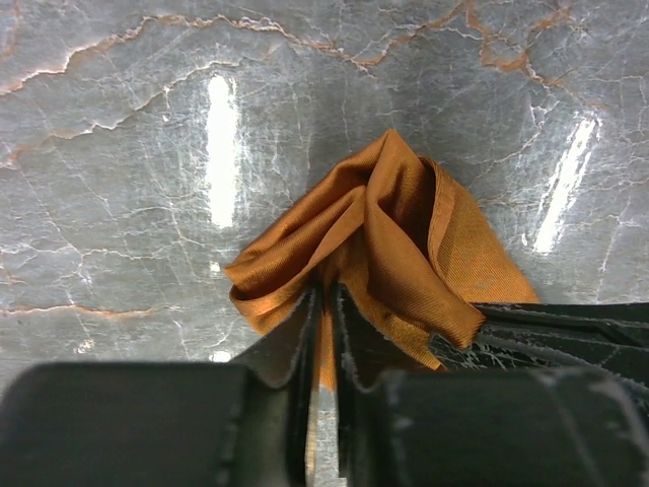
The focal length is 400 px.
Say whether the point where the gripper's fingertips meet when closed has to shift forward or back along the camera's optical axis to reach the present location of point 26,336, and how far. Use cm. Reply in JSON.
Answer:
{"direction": "forward", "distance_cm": 2.2}

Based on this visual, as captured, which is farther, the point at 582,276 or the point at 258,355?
the point at 582,276

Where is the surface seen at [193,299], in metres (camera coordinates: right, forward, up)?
(-0.057, 0.166, -0.023)

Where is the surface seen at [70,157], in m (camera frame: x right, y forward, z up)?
(-0.093, 0.141, 0.031)

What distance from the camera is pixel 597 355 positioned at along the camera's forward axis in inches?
2.91

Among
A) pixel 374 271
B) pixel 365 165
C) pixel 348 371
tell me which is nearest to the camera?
pixel 348 371

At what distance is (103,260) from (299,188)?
84 millimetres

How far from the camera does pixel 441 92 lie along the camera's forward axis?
0.14 metres

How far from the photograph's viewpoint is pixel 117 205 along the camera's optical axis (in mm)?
149

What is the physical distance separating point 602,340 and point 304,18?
0.12 m

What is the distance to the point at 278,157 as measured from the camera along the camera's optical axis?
14.3 centimetres

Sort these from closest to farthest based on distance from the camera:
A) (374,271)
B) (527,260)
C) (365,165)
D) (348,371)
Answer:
(348,371) < (374,271) < (365,165) < (527,260)

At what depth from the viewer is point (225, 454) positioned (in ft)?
0.10

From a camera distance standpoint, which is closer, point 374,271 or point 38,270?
point 374,271

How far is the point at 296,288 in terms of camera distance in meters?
0.14

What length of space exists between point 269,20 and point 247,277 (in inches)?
3.41

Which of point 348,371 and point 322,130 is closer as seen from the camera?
point 348,371

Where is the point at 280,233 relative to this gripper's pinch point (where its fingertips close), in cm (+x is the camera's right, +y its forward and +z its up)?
(-1.7, 0.1, 2.3)

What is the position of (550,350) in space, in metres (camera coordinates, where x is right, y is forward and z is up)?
(0.045, 0.081, -0.022)

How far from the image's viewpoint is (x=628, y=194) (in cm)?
15.3

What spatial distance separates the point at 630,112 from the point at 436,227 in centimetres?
8.6

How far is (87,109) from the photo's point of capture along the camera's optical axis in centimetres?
13.5

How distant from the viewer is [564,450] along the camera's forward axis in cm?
3.0

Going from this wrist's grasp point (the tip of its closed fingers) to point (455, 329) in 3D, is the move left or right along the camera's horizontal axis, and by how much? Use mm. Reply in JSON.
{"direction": "right", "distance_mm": 34}

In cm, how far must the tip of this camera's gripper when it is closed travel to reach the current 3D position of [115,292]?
8.9

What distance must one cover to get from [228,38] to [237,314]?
105 mm
